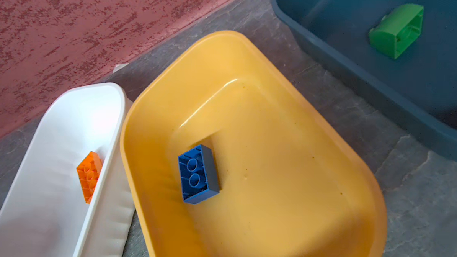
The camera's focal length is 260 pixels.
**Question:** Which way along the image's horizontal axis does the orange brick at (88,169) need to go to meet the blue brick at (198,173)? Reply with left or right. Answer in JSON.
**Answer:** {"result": "right"}

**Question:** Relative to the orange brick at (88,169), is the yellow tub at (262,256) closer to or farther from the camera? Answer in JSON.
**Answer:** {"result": "closer"}

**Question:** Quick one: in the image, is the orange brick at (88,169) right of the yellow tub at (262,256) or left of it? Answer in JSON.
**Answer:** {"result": "left"}

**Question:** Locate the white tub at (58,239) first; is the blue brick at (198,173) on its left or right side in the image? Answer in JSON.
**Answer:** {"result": "right"}

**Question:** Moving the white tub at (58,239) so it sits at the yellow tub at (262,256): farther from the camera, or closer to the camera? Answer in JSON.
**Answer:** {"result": "closer"}

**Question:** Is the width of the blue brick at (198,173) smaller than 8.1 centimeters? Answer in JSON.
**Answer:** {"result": true}

